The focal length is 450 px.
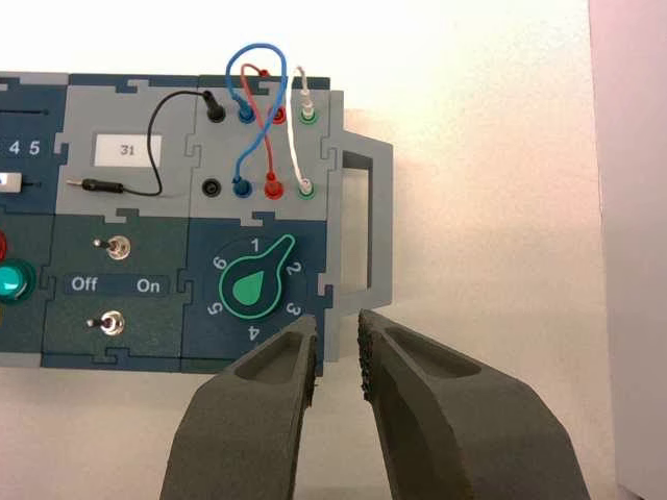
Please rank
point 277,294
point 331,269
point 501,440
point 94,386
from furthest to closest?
point 94,386
point 331,269
point 277,294
point 501,440

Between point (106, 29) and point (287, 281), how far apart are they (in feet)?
1.059

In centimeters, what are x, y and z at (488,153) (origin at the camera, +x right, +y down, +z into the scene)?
(14.3, -9.0, 41.7)

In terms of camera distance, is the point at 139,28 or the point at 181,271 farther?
the point at 139,28

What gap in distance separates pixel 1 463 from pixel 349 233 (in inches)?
14.54

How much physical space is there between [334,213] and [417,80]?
18.7 centimetres

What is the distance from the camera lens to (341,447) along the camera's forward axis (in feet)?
1.261

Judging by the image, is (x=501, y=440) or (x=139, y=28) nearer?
(x=501, y=440)

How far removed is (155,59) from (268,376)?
0.419m

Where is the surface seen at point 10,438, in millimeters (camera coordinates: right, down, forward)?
(-286, 167, 377)

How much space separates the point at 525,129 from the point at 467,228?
110 mm

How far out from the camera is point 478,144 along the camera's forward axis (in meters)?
0.418

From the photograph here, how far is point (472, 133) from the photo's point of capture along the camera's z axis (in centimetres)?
41.9

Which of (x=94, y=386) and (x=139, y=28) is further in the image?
(x=139, y=28)

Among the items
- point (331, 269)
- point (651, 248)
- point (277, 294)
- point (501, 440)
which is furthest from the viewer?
point (651, 248)

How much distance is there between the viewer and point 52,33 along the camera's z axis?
41.8cm

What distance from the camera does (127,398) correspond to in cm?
38.4

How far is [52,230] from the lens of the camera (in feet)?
1.026

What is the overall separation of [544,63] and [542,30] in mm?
33

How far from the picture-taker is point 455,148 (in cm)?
41.7

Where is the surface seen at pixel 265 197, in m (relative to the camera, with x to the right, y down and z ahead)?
(-0.050, -0.038, 0.320)

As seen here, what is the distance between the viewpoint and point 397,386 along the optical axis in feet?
0.328

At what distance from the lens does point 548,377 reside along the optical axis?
0.396 meters
